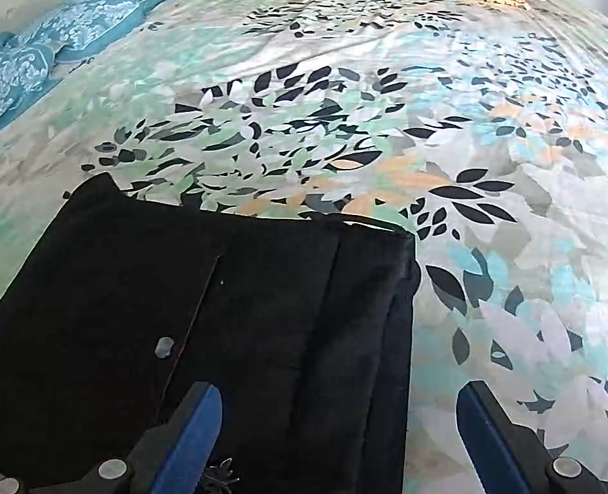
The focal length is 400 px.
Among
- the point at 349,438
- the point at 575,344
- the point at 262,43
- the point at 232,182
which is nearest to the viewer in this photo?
the point at 349,438

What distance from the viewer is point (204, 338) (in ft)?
0.638

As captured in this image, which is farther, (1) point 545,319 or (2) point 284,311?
(1) point 545,319

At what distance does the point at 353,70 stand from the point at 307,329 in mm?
457

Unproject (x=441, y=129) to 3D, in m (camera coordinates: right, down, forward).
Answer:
(0.149, -0.132, 0.409)

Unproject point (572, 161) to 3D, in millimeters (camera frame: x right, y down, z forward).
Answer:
(290, -101, 358)

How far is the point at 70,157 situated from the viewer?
48.2 cm

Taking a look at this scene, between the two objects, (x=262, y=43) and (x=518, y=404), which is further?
(x=262, y=43)

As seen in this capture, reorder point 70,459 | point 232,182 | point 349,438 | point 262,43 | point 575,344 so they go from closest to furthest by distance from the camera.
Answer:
point 349,438 < point 70,459 < point 575,344 < point 232,182 < point 262,43

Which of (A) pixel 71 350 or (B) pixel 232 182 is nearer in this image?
(A) pixel 71 350

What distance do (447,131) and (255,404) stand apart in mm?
358

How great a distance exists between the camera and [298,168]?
1.267 ft

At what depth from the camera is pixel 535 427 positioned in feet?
0.597

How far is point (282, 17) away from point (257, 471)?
0.894 m

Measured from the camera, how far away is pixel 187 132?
476 millimetres

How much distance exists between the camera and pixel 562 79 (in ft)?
1.616

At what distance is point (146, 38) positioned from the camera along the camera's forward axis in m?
0.810

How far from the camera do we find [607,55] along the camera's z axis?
1.919 feet

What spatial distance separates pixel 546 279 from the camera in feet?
0.840

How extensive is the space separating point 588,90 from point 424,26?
13.04 inches

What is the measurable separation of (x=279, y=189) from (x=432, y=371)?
21.7cm

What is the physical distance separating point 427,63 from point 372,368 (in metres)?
0.514

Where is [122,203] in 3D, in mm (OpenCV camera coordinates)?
(-150, -38, 305)
